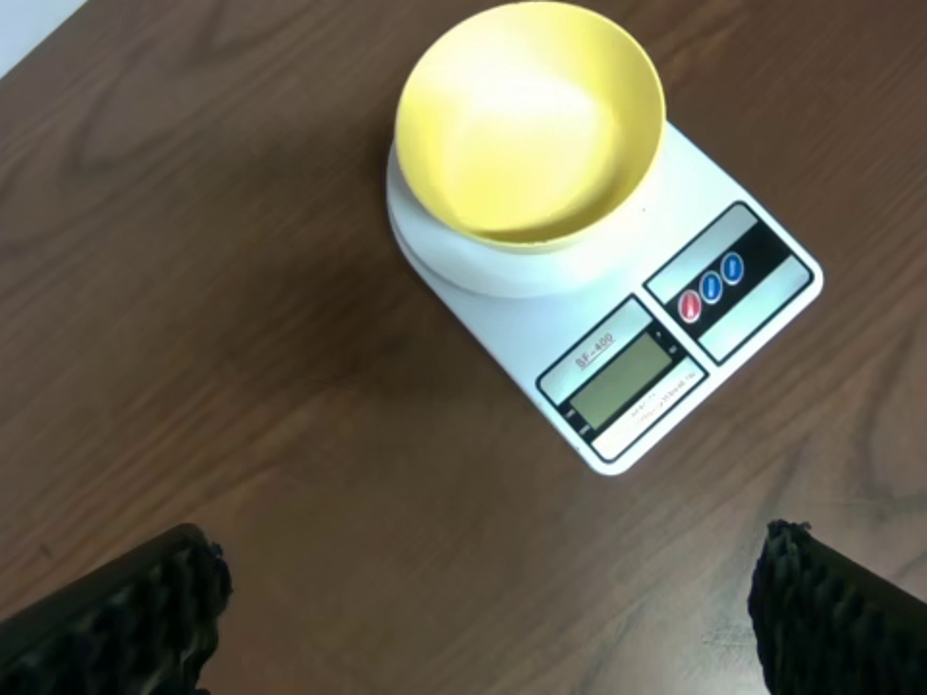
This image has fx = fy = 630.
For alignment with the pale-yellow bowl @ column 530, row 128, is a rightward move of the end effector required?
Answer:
Yes.
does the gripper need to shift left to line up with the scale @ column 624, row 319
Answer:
No.
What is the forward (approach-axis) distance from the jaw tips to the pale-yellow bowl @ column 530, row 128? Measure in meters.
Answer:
Roughly 0.264 m.
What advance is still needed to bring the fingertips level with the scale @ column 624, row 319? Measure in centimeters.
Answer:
Roughly 21.8 cm.
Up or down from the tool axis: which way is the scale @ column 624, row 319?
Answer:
Down.
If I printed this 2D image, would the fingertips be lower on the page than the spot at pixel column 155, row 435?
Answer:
Yes.
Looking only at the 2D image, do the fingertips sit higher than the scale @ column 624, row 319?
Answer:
No.
